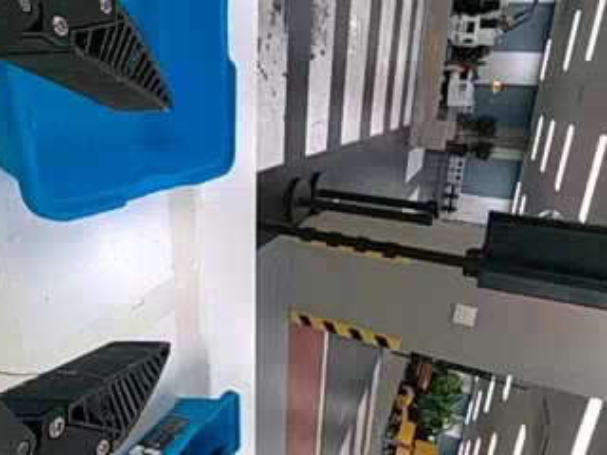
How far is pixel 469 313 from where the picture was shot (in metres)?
2.44

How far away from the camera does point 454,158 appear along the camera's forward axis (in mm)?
12212

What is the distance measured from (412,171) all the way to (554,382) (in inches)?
211.20

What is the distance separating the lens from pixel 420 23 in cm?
570.3

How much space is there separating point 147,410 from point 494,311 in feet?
7.54

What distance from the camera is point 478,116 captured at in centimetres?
1183.6

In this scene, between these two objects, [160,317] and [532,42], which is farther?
[532,42]

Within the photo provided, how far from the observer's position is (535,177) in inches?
374.17

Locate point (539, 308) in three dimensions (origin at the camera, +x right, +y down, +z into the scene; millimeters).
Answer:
(1344, 459, 2272)

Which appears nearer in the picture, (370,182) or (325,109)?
(325,109)

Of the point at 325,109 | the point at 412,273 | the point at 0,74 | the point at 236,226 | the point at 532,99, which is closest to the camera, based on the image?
the point at 0,74

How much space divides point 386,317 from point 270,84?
63.05 inches

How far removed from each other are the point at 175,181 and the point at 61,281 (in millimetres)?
137

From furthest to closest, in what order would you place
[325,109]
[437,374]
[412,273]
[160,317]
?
[437,374] > [325,109] > [412,273] > [160,317]

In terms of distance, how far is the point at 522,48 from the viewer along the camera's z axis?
35.098 feet

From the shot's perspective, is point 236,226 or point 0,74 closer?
point 0,74

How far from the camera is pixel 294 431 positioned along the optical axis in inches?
139.89

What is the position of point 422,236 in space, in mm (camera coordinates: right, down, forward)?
(801, 57, 2738)

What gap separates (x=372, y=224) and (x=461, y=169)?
10482 millimetres

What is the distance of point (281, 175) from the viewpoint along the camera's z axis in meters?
2.50

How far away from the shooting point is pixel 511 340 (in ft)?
7.79

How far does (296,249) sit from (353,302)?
1.723ft

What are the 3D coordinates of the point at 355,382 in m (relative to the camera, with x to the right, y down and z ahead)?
(0.718, 2.112, 5.576)
